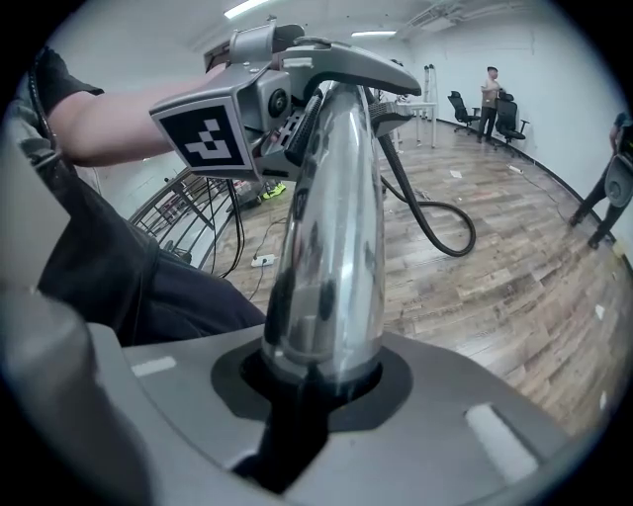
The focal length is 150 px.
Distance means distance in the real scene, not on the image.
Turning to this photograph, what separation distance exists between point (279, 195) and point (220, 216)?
1094mm

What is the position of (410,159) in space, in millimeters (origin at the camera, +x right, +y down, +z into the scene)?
(1335, -1279, 1765)

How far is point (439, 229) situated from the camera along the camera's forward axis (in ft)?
3.102

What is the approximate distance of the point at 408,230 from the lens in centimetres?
103.3

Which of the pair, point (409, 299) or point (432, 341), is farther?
point (409, 299)

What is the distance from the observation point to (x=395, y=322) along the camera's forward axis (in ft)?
2.290

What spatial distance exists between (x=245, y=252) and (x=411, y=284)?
1500 millimetres

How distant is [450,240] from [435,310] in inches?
21.20

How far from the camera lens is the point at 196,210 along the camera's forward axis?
5.607 ft

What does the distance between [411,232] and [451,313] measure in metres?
0.619

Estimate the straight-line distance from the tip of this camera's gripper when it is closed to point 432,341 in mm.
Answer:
848

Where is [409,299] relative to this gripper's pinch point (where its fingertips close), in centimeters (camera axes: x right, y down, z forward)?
(52.4, 23.3, 63.7)

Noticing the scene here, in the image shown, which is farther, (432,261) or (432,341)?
(432,261)

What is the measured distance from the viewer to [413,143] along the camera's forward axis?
2137mm

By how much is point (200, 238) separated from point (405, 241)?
8.515ft

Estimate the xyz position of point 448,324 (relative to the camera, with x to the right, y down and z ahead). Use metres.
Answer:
(0.680, 0.394, 0.585)

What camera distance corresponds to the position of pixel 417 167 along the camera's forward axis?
1583mm

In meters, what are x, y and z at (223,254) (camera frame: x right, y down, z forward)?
(-1.108, 0.066, 1.600)

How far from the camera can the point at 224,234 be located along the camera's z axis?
1.899 metres

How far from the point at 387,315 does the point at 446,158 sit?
2358mm

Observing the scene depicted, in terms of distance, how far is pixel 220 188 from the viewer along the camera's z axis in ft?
8.611

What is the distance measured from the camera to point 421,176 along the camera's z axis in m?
1.437
